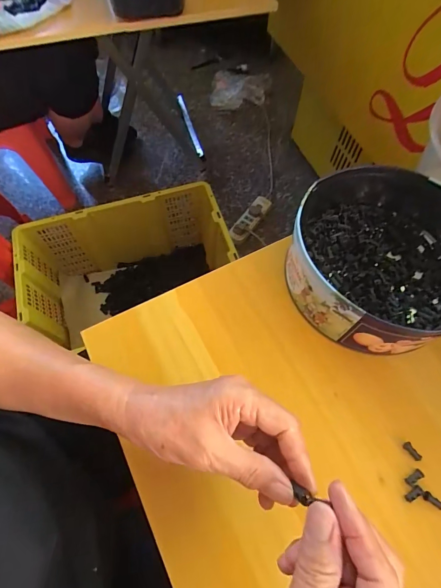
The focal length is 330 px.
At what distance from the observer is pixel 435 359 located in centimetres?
33.9

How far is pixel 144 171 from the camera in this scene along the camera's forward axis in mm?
1200

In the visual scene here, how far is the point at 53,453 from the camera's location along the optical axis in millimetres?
351

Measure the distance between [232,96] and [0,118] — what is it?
0.75 metres

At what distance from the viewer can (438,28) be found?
50.5cm

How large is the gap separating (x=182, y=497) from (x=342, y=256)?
0.981 ft

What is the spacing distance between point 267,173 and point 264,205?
0.621 feet

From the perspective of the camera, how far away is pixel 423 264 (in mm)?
376

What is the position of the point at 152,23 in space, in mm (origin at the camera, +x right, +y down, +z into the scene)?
(-127, -502, 607)

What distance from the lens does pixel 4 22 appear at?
0.57 metres

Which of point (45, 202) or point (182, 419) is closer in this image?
point (182, 419)

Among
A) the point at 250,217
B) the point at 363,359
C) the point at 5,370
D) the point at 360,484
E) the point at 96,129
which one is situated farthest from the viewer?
the point at 96,129

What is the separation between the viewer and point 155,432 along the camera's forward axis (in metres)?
0.22

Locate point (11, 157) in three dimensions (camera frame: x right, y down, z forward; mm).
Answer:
(-692, -452, 1084)

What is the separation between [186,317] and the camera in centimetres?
35.6

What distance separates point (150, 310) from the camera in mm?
361

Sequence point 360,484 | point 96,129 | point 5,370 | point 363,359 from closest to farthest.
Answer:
point 5,370 → point 360,484 → point 363,359 → point 96,129

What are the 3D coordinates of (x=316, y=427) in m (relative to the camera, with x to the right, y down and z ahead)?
(0.093, 0.129, 0.317)

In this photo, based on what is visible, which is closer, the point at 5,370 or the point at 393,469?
the point at 5,370

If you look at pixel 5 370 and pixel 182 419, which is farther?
pixel 5 370

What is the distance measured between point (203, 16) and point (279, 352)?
63.3 cm

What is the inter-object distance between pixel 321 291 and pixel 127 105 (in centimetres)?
87.1

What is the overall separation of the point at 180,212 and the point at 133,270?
23.6 cm
